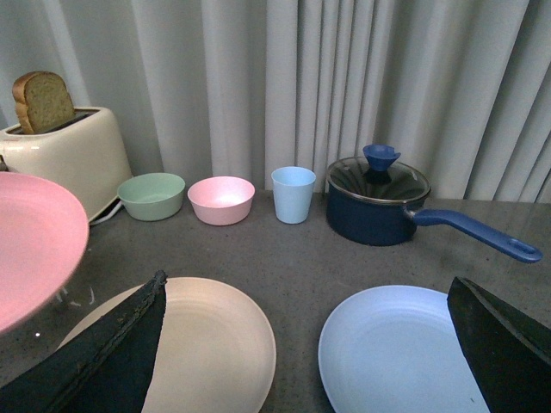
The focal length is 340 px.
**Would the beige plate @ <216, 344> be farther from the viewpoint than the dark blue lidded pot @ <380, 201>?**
No.

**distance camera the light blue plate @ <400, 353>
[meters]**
0.374 m.

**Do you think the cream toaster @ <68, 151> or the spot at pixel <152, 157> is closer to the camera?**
The cream toaster @ <68, 151>.

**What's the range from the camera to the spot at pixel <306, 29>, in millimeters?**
533 mm.

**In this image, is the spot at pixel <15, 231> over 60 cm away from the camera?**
No.

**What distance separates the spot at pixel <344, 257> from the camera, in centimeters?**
52.2 cm.

